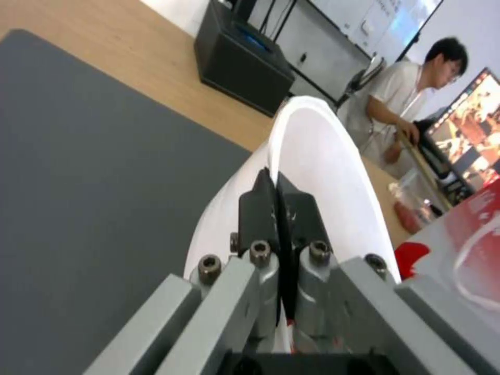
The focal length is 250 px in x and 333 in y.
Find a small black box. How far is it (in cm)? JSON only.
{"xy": [240, 63], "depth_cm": 53.3}
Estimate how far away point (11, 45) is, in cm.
31.6
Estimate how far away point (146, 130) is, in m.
0.38
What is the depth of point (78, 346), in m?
0.21
